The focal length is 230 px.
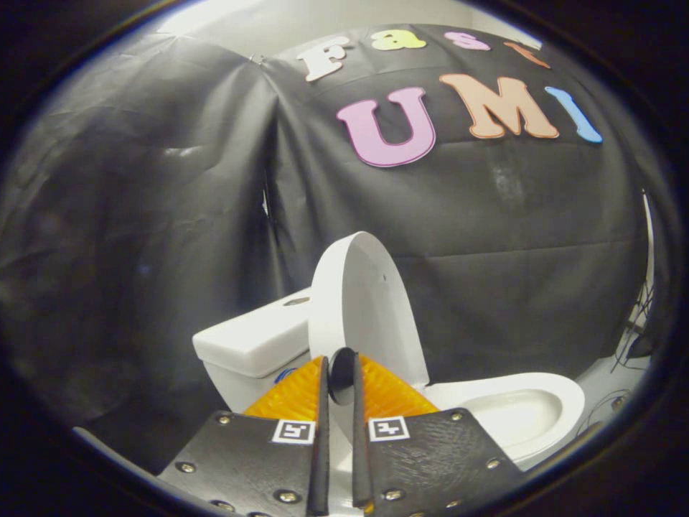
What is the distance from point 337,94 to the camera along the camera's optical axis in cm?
69.3

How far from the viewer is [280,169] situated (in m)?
0.704

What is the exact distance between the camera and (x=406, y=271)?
692 mm

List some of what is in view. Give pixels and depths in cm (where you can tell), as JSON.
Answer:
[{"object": "tank", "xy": [253, 341], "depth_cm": 18.9}, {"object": "black cloth wall", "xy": [164, 215], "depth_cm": 39.2}, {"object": "toilet lid", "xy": [361, 302]}, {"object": "small dark knob", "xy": [342, 374]}]

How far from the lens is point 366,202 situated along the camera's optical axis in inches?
28.47

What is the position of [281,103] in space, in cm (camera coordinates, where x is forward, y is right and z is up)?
(72.2, -24.8, 72.0)

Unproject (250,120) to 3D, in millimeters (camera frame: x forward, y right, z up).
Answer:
(568, -286, 492)

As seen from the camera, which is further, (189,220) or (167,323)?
(189,220)

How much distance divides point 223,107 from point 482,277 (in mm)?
964

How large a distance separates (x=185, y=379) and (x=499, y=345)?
0.886 m

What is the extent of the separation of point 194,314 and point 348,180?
63.1 centimetres

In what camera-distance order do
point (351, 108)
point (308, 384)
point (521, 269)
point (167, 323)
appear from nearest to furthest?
point (308, 384) < point (167, 323) < point (521, 269) < point (351, 108)

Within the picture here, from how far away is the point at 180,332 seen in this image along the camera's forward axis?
1.289 ft

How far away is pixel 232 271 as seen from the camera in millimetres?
493

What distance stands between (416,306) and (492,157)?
0.583 metres

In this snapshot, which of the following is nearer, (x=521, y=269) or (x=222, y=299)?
(x=222, y=299)

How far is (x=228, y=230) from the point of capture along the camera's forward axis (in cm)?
49.4

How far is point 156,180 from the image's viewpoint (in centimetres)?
37.7
